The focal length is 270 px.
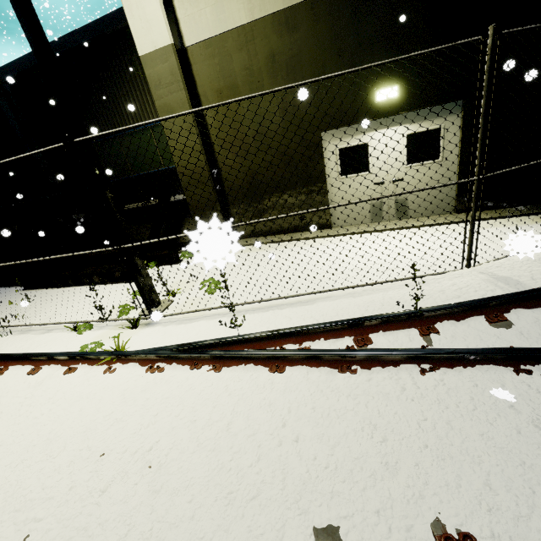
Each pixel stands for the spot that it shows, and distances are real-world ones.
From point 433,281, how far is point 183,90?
693 centimetres

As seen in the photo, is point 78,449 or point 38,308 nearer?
point 78,449

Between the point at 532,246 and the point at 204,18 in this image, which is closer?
the point at 532,246

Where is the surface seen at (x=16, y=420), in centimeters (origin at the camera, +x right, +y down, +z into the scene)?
(-303, 179, 322)

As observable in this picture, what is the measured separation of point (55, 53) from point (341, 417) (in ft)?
79.7

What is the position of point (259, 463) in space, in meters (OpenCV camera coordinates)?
(-0.09, 1.58, 2.22)

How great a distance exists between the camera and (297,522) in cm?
179

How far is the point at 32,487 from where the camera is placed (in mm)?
2410

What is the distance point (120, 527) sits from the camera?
1986 mm

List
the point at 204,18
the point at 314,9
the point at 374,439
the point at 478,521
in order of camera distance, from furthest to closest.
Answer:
1. the point at 204,18
2. the point at 314,9
3. the point at 374,439
4. the point at 478,521

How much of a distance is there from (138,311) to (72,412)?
2.61 m

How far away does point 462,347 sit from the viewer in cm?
277

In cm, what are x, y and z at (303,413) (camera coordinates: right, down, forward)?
(31, 134, 253)

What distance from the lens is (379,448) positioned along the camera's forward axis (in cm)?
209

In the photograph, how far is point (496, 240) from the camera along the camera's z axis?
5.20 m

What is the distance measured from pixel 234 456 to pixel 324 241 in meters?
5.59

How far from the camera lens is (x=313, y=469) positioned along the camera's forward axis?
2080 millimetres

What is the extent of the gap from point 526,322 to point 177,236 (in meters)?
4.55

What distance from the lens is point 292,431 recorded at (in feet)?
7.84

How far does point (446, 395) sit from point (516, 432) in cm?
47

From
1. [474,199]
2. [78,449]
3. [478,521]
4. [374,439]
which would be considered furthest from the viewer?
[474,199]

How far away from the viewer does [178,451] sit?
8.02ft

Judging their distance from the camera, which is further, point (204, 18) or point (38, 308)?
point (38, 308)
